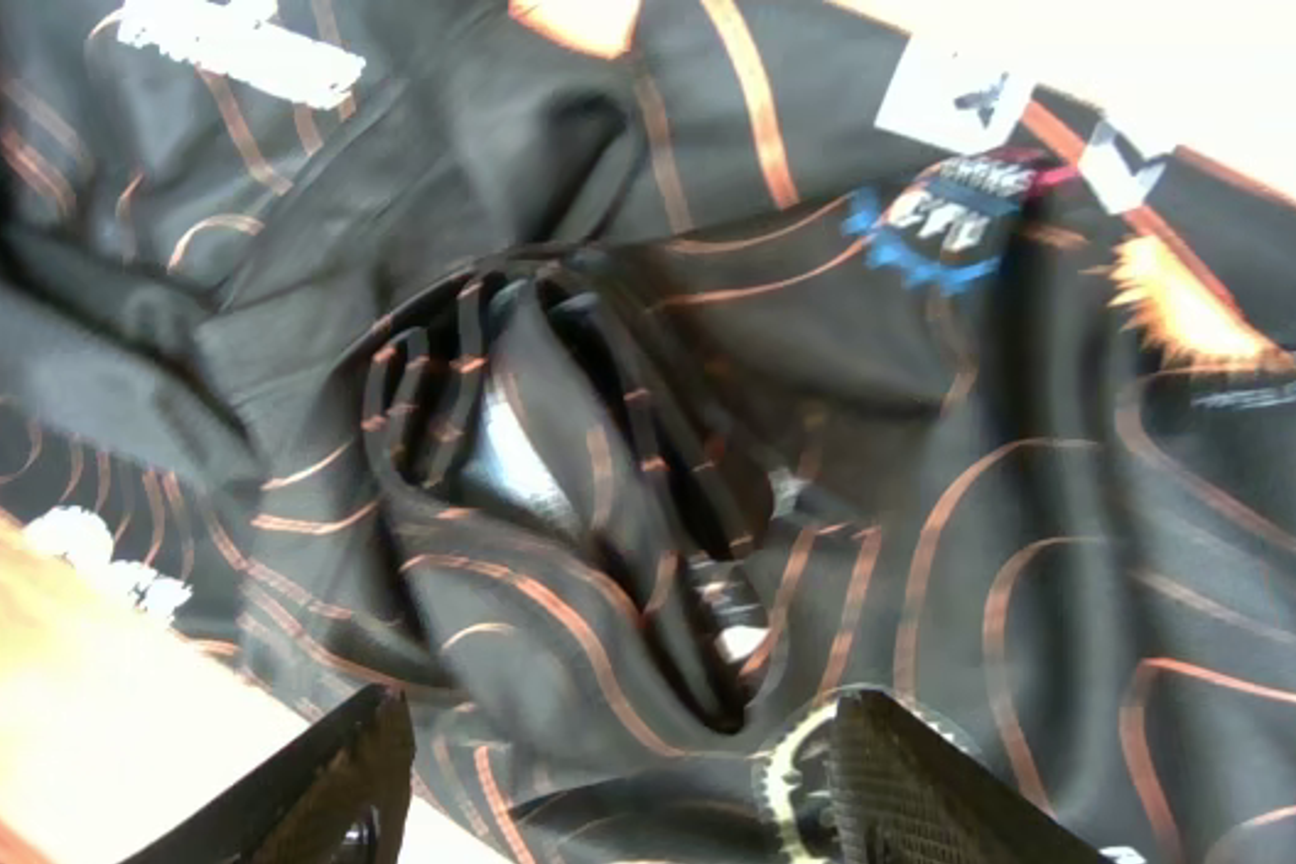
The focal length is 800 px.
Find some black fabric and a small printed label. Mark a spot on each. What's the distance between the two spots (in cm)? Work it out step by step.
Black fabric: at (965, 470), depth ≈ 15.2 cm
Small printed label: at (956, 99), depth ≈ 14.7 cm
Offset in the image plane ≈ 6.9 cm
Depth offset = 15.2 − 14.7 = 0.5 cm
Distance = √(offset in the image plane² + depth offset²) = √(6.9² + 0.5²) = 6.9 cm
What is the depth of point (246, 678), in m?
0.224
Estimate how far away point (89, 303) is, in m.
0.191
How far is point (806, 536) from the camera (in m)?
0.156
